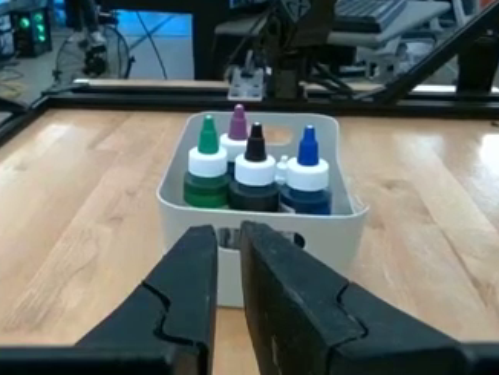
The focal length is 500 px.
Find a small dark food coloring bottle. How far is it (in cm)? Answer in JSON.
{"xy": [253, 196], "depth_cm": 33.5}
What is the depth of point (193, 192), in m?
0.351
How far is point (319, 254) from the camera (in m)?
0.318
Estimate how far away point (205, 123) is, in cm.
35.2
